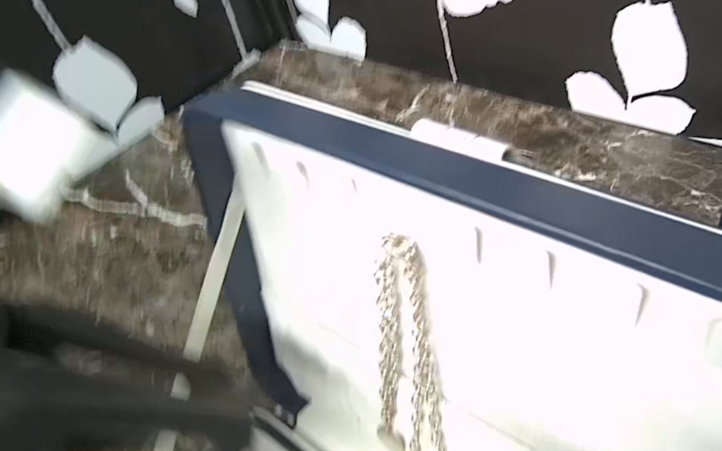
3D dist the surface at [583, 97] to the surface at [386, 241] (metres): 0.440
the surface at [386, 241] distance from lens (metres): 0.199
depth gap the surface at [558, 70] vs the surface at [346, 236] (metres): 0.335
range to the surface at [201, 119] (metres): 0.228
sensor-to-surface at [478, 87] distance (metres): 0.646
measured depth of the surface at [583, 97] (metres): 0.544
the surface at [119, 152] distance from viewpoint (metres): 0.733
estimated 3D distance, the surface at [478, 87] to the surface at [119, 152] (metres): 0.458
